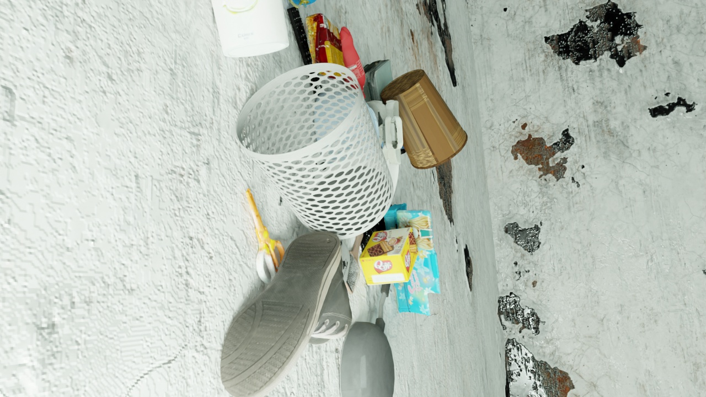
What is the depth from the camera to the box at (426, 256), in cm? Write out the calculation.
Edge pixels: (405, 203), (420, 314)
Real size across the line of sight ≈ 23.7 cm
Size in the image = √((420 - 405)² + (314 - 203)²) = 112 px
Focal length ≈ 510 px
Distance from the camera = focal length · real size / size in the image = 510 · 23.7 / 112 = 107.9 cm
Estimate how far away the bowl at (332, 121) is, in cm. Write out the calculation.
Edge pixels: (308, 120), (383, 120)
Real size across the line of sight ≈ 12.8 cm
Size in the image = 383 - 308 = 75 px
Distance from the camera = focal length · real size / size in the image = 510 · 12.8 / 75 = 87.0 cm
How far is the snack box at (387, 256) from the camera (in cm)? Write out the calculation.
Edge pixels: (359, 256), (416, 256)
Real size across the line of sight ≈ 10.9 cm
Size in the image = 416 - 359 = 57 px
Distance from the camera = focal length · real size / size in the image = 510 · 10.9 / 57 = 97.5 cm
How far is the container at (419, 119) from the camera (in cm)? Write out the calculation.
Edge pixels: (402, 74), (446, 161)
Real size across the line of sight ≈ 20.1 cm
Size in the image = √((446 - 402)² + (161 - 74)²) = 97 px
Distance from the camera = focal length · real size / size in the image = 510 · 20.1 / 97 = 105.7 cm
